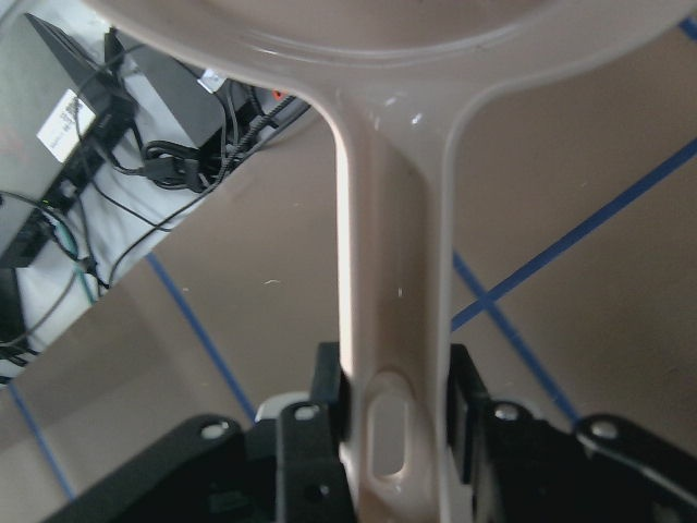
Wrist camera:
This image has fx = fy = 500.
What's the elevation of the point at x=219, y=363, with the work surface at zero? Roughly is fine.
0 centimetres

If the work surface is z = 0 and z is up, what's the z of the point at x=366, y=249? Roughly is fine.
29 centimetres

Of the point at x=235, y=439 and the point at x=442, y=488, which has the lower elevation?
The point at x=442, y=488

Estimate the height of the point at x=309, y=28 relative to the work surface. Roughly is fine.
28 centimetres

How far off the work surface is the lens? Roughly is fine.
41 centimetres

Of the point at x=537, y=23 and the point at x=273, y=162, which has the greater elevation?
The point at x=537, y=23

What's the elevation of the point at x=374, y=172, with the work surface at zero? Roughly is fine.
29 centimetres

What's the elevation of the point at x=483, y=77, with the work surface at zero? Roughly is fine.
28 centimetres

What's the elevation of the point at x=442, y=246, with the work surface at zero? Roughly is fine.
28 centimetres

